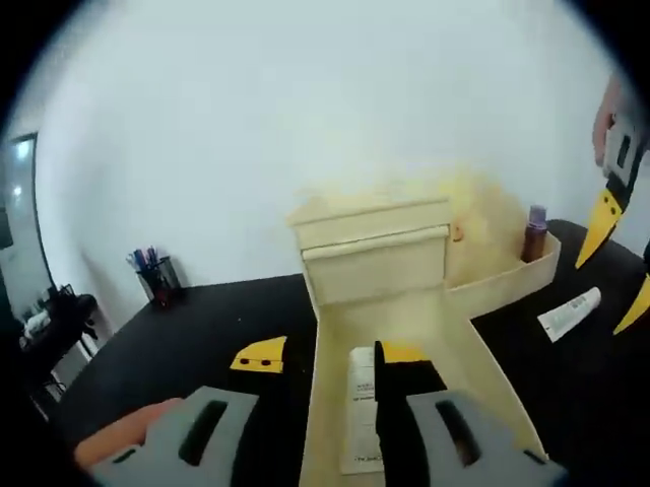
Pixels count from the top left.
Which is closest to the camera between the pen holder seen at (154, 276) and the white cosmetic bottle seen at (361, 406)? The white cosmetic bottle
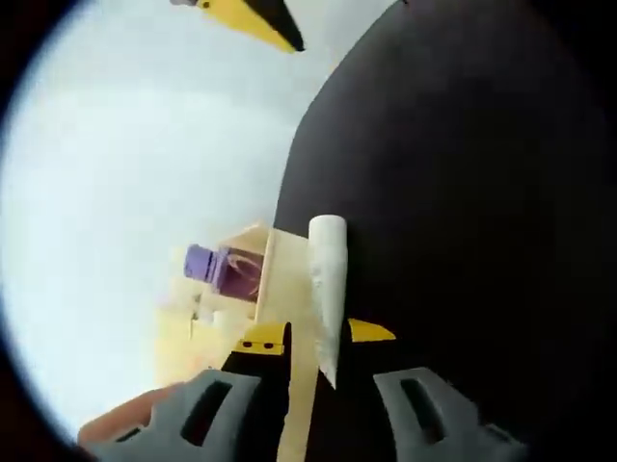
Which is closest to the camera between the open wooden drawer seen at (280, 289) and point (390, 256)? Point (390, 256)
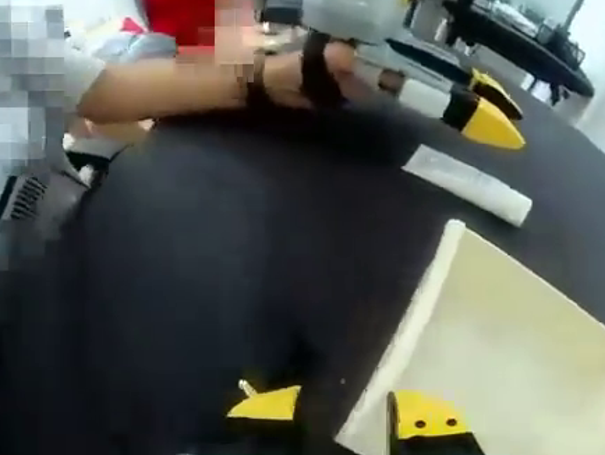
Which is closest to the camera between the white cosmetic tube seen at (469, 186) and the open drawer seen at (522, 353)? The open drawer
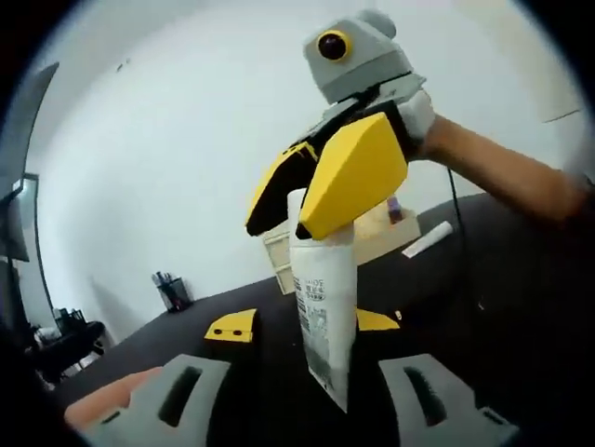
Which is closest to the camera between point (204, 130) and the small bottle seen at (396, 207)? The small bottle seen at (396, 207)
